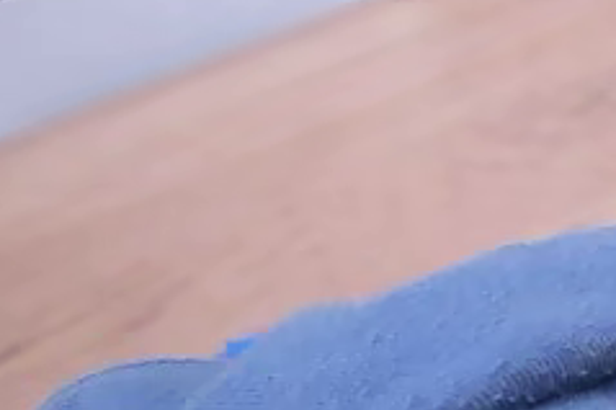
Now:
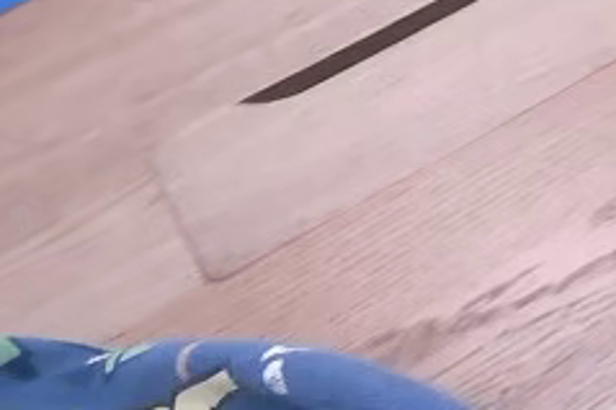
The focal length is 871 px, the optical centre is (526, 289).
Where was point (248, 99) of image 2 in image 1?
out of view
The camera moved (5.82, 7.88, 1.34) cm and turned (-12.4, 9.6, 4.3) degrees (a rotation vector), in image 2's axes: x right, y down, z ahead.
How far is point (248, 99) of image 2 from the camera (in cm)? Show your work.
Same point in image 1: out of view, so can't triangulate
Depth by eye ~ 41.2 cm
